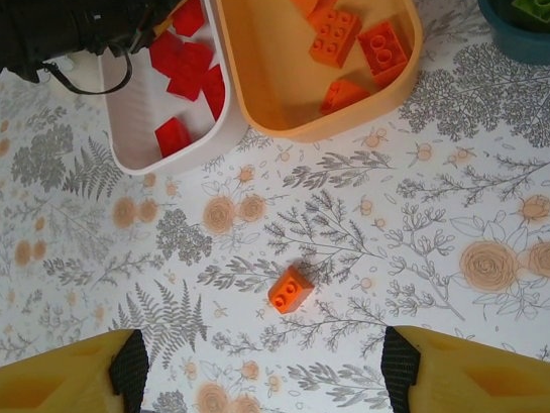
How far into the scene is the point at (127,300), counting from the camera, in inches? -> 18.7 inches.
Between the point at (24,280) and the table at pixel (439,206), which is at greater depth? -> The point at (24,280) is farther.
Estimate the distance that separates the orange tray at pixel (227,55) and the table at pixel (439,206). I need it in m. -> Around 0.243 metres, point to point.
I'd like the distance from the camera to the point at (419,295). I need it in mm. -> Close to 334 millimetres.
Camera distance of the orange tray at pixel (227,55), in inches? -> Maybe 15.1 inches.
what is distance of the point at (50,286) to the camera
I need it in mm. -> The camera is 543 millimetres from the point at (50,286).
